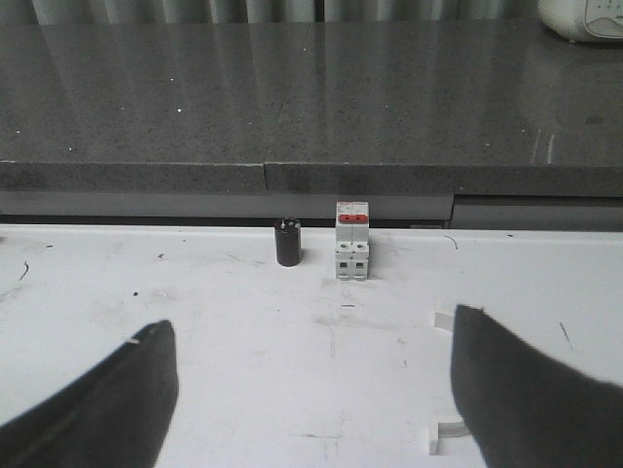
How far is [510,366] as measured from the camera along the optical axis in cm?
8.8

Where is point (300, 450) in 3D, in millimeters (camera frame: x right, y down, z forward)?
(-6, 179, 379)

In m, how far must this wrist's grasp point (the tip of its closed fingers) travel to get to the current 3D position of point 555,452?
0.055

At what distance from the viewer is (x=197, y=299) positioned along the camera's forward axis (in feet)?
1.687

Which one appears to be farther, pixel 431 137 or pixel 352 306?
pixel 431 137

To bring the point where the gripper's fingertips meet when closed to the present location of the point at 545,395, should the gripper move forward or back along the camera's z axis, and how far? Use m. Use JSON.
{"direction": "back", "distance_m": 0.039}

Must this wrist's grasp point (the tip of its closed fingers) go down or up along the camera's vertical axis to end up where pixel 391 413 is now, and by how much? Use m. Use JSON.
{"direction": "down", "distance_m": 0.127}

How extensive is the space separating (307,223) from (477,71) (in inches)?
14.96

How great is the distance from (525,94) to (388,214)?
0.273m

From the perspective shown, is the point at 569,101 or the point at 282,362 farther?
the point at 569,101

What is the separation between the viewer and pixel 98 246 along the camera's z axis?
0.596 metres

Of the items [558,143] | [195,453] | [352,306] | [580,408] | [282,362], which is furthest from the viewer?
[558,143]

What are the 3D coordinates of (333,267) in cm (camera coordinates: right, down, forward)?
(2.9, 5.1, 54.7)

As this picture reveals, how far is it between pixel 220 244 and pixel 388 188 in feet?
0.705

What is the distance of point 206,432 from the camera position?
0.394m

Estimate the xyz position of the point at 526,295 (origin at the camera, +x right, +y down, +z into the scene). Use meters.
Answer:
(0.226, 0.076, 0.501)

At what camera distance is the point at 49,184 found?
1.952 feet

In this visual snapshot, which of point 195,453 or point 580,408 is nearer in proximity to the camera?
point 580,408

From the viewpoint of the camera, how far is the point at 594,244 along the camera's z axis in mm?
562

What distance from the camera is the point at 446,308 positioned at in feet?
1.615

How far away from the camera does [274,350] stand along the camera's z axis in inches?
18.00

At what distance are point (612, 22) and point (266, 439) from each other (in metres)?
0.817

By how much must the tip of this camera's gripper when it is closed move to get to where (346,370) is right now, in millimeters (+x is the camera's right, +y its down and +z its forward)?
(31, 102, 321)

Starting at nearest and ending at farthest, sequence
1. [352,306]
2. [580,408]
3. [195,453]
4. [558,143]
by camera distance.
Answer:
[580,408]
[195,453]
[352,306]
[558,143]

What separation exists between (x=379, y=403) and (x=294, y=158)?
28.4 cm

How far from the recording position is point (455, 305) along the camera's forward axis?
1.620 ft

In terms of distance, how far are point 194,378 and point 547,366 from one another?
1.295 ft
